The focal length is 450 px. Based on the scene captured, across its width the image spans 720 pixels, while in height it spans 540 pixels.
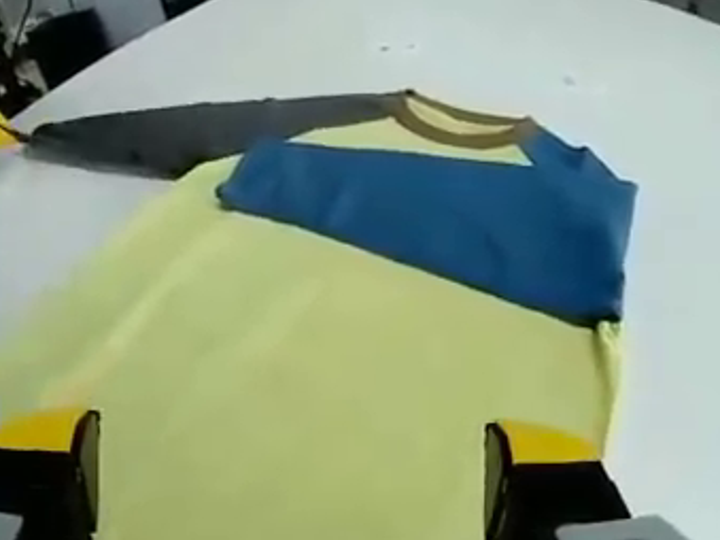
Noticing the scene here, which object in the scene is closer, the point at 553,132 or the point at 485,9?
the point at 553,132

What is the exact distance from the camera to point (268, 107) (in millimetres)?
422

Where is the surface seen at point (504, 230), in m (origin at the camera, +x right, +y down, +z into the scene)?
(0.099, -0.024, 0.294)

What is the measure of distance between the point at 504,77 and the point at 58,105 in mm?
603

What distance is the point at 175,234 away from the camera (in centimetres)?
31.2

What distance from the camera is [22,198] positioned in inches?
14.25

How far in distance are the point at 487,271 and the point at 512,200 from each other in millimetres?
69

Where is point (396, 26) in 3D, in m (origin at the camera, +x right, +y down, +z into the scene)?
(0.062, -0.338, 0.565)

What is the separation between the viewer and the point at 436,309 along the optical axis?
0.262 meters

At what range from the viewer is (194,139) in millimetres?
393

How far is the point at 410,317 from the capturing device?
25.9 cm

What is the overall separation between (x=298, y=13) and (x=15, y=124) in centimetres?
48.5

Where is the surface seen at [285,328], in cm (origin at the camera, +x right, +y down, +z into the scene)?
(-4.2, 3.4, 25.8)

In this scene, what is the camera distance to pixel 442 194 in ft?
1.051

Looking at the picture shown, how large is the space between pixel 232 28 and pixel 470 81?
0.408 m

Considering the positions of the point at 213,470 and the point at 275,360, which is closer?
the point at 213,470

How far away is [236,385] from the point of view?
0.234 meters

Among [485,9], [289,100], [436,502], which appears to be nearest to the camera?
[436,502]

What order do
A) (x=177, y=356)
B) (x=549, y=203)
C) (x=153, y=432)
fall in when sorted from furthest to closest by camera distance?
(x=549, y=203) → (x=177, y=356) → (x=153, y=432)

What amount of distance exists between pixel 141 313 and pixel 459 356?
19.8 cm

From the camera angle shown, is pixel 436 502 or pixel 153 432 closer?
pixel 436 502

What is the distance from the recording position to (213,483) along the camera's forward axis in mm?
197

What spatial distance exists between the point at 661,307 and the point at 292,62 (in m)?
0.471
